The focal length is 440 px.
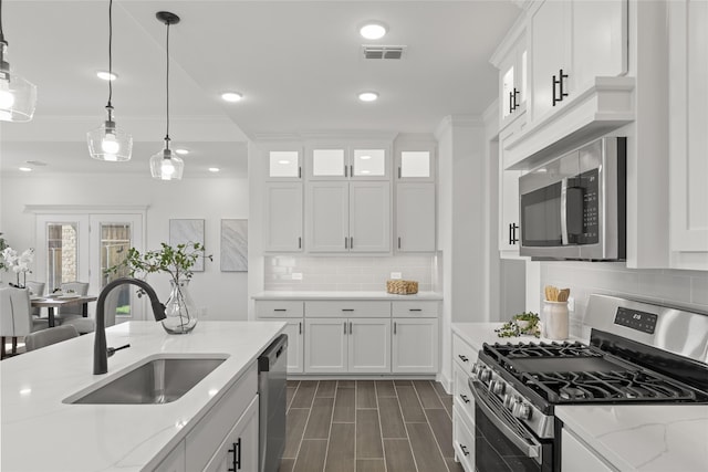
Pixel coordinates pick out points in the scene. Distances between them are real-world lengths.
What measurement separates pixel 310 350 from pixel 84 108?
11.3 ft

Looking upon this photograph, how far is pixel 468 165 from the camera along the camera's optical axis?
13.6 ft

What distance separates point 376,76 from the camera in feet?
10.3

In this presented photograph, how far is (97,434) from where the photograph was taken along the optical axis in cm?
108

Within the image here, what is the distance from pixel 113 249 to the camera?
714 cm

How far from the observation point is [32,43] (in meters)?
3.09

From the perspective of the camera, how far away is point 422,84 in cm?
328

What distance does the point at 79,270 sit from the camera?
23.2ft

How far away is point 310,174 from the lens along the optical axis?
4711 millimetres

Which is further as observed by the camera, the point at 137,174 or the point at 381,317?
the point at 137,174

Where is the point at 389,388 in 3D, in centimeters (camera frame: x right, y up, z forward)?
(35, -148, 428)

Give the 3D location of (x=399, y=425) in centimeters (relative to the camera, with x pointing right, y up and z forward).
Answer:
(35, -146, 338)

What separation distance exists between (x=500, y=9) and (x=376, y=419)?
9.68ft

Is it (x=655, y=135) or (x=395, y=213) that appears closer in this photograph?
(x=655, y=135)

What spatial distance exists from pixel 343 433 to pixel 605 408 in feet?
7.52

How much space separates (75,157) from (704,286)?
264 inches

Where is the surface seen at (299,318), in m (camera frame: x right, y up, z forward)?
(-0.56, -0.85, 4.48)

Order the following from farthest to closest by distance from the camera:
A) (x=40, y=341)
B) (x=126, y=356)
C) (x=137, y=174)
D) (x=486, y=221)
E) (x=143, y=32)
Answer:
(x=137, y=174), (x=486, y=221), (x=143, y=32), (x=40, y=341), (x=126, y=356)

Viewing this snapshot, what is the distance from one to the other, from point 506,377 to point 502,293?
2.47 m

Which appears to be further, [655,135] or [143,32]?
[143,32]

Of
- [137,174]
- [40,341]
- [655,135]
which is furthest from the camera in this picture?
[137,174]

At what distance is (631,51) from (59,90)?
449 centimetres

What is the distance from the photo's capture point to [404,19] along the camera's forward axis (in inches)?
92.2
